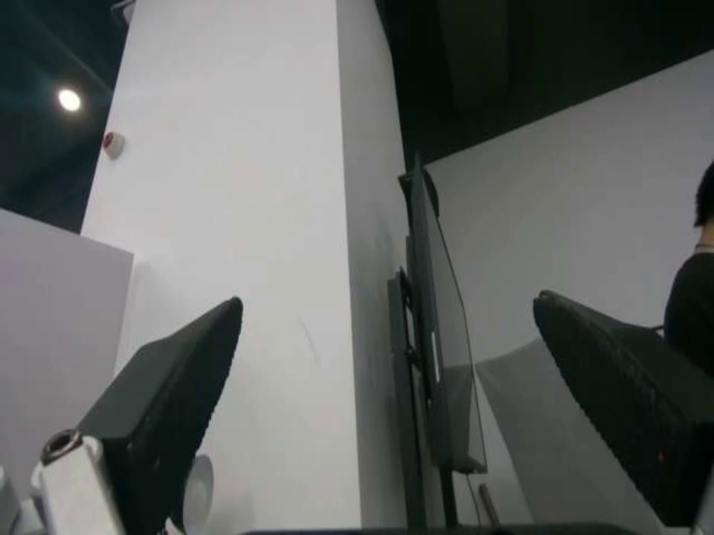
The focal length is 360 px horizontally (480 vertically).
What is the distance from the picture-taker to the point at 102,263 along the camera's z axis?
1.193 m

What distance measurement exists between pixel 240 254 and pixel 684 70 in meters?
3.186

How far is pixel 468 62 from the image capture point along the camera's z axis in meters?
2.369

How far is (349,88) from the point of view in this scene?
121.8cm

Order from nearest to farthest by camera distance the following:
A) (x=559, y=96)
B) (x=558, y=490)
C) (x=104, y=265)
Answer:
(x=104, y=265)
(x=558, y=490)
(x=559, y=96)

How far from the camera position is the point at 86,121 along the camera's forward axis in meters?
2.981

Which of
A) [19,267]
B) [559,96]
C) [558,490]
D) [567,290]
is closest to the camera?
[19,267]

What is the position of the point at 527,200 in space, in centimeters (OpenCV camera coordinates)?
(125.3, -37.2, 267.4)

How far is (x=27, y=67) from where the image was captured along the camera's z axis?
2.609 m

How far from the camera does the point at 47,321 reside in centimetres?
105.5

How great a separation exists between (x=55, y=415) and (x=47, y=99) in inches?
106.80

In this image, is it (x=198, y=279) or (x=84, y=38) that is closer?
(x=198, y=279)

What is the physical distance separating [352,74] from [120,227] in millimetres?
981

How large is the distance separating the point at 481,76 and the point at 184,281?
7.069 feet

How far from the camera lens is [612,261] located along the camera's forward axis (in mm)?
2369

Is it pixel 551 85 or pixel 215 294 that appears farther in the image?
pixel 551 85

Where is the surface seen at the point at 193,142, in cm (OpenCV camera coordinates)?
(-61.7, -34.9, 133.9)

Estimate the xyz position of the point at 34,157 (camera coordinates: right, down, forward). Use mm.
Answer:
(-2901, -738, 3202)

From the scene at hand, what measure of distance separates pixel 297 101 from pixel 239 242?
0.392 meters

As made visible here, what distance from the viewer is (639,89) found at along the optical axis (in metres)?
2.610

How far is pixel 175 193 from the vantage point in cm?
130.1

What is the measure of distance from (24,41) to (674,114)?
14.815 ft

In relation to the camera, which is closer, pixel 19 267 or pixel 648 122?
pixel 19 267
